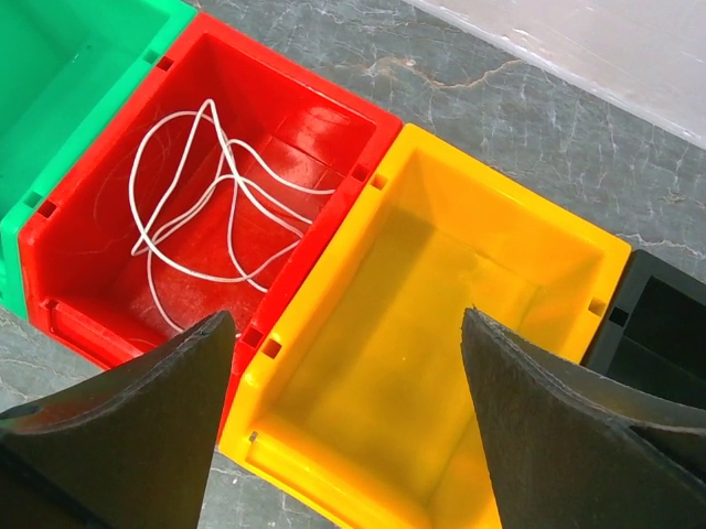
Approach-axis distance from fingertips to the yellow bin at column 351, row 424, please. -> 1.9 centimeters
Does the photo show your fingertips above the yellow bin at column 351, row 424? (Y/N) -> Y
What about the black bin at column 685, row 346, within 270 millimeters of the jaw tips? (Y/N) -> Y
